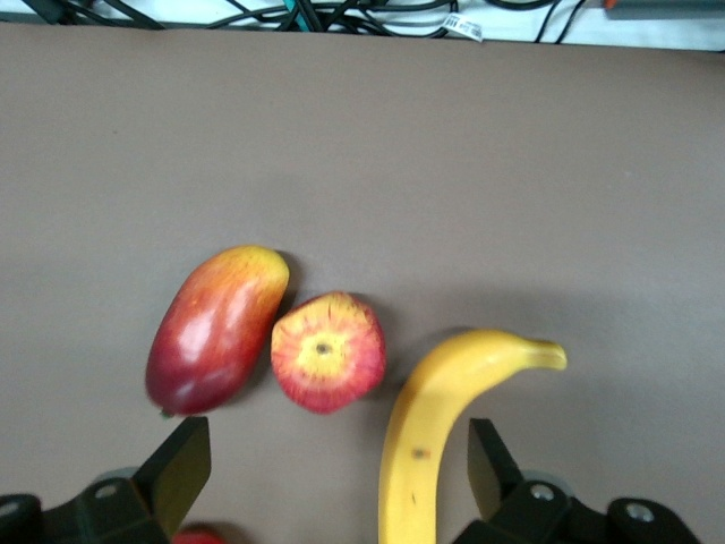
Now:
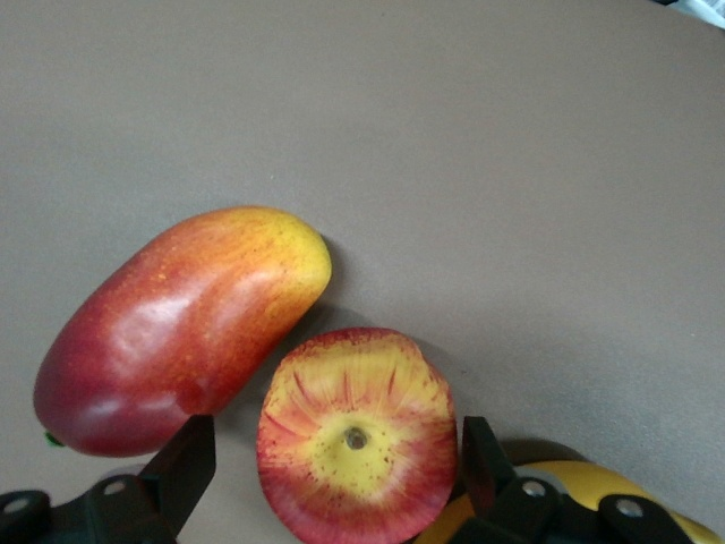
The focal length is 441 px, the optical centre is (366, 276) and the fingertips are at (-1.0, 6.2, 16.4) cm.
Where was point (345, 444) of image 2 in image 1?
[317, 353]
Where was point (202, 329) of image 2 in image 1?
[225, 322]
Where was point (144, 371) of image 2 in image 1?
[202, 355]
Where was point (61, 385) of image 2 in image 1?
[161, 378]
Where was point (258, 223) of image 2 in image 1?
[237, 256]
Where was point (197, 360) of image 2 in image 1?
[228, 340]
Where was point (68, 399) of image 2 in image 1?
[167, 385]
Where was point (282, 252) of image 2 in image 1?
[254, 267]
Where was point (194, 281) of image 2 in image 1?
[212, 299]
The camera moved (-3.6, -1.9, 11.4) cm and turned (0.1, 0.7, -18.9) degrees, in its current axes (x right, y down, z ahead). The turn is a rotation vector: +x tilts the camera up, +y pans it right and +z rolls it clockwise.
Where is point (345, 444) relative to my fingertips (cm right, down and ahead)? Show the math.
In image 1: (317, 353)
Lens distortion: small
Corrected for the turn = (317, 353) rotated by (-0.1, -0.7, 18.9) degrees = (289, 333)
Disparity in y = 333 - 444 = -111 px
Pixels from centre = 333 - 276 = 57 px
Depth = (focal length · move down - pixels from centre · move ahead) / disparity = (441 · (-1.9) - 57 · 11.4) / (-111) = (-837.9 - 649.8) / (-111) = -1487.7 / (-111) = 13.4 cm
Right of the camera = (x - centre x) · depth / focal length = (345 - 366) · 13.4 / 441 = -0.6 cm
Down from the camera = (y - centre y) · depth / focal length = (444 - 276) · 13.4 / 441 = 5.1 cm
From the fingertips = (right, down, depth) - fingertips = (-0.6, 5.1, 13.4) - (-1.0, 6.2, 16.4) = (0.4, -1.1, -3.0) cm
Is that point where the fingertips would close? maybe
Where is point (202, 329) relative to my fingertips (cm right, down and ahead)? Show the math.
In image 1: (225, 322)
Lens distortion: small
Corrected for the turn = (225, 322) rotated by (-0.1, -0.7, 18.9) degrees = (212, 274)
Disparity in y = 274 - 329 = -55 px
Pixels from centre = 274 - 276 = -2 px
Depth = (focal length · move down - pixels from centre · move ahead) / disparity = (441 · (-1.9) - (-2) · 11.4) / (-55) = (-837.9 - (-22.8)) / (-55) = -815.1 / (-55) = 14.8 cm
Right of the camera = (x - centre x) · depth / focal length = (202 - 366) · 14.8 / 441 = -5.5 cm
Down from the camera = (y - centre y) · depth / focal length = (329 - 276) · 14.8 / 441 = 1.8 cm
From the fingertips = (right, down, depth) - fingertips = (-5.5, 1.8, 14.8) - (-1.0, 6.2, 16.4) = (-4.5, -4.4, -1.6) cm
Is that point where the fingertips would close? no
